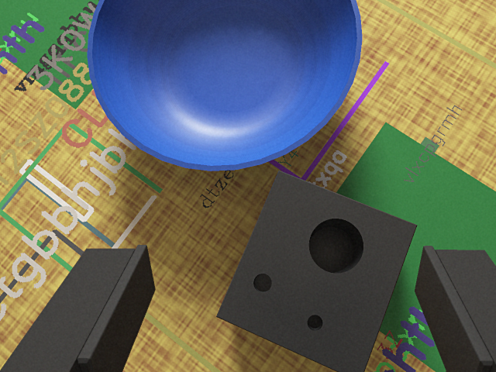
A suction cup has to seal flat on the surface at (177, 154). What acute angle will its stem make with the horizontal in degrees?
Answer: 31 degrees
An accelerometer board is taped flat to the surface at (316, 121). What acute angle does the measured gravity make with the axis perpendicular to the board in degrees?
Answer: 58 degrees
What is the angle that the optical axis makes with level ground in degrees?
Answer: 76 degrees
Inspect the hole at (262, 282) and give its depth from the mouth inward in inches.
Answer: 0.2 inches
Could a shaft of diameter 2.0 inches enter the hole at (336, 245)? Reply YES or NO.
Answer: NO
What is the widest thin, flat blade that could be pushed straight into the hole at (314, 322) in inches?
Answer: 0.3 inches
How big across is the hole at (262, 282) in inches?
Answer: 0.4 inches
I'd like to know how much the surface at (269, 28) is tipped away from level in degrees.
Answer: 1 degree
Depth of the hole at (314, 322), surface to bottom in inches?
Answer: 0.4 inches
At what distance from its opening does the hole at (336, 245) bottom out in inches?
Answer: 1.7 inches
